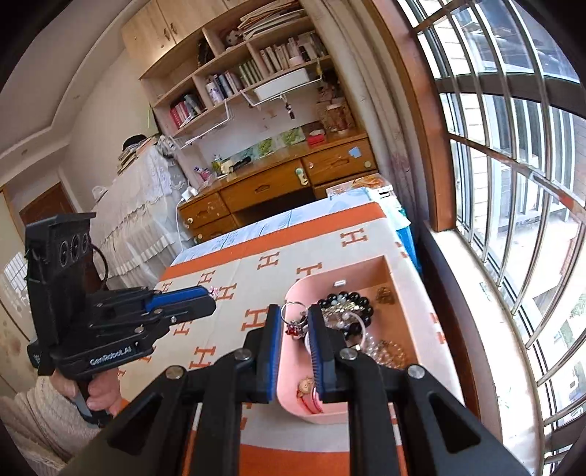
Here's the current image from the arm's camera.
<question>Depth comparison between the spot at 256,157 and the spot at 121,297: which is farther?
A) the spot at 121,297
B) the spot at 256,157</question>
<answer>B) the spot at 256,157</answer>
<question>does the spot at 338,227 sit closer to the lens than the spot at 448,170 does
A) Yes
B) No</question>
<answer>A) Yes</answer>
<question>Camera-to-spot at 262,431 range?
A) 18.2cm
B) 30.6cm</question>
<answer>A) 18.2cm</answer>
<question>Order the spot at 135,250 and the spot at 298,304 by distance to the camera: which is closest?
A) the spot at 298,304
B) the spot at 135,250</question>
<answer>A) the spot at 298,304</answer>
